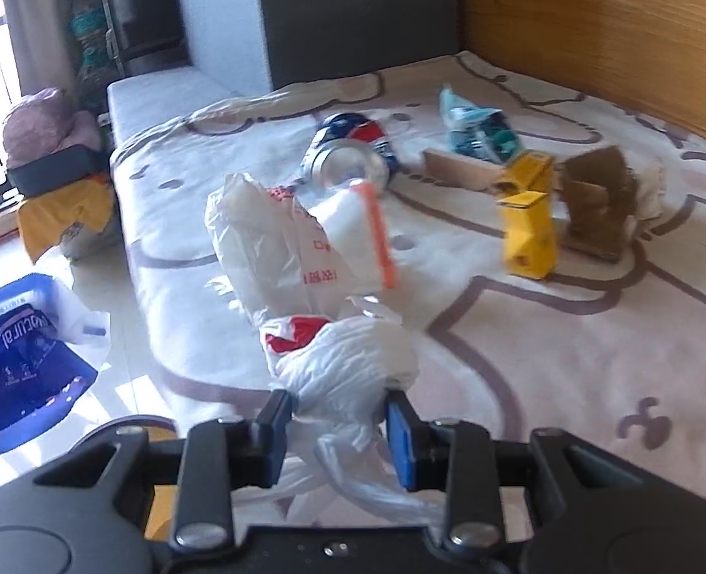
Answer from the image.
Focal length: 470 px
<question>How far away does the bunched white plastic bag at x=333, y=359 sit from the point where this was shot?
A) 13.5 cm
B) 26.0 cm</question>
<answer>A)</answer>
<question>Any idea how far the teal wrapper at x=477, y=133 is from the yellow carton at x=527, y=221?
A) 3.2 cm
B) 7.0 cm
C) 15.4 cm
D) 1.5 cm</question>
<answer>C)</answer>
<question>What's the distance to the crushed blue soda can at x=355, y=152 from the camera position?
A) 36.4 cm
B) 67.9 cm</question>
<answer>A)</answer>
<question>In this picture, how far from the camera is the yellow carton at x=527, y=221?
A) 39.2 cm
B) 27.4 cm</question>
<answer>B)</answer>
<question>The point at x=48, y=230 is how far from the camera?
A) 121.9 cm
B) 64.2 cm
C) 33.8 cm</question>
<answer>A)</answer>
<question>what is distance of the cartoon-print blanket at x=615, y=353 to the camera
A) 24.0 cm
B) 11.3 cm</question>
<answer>A)</answer>
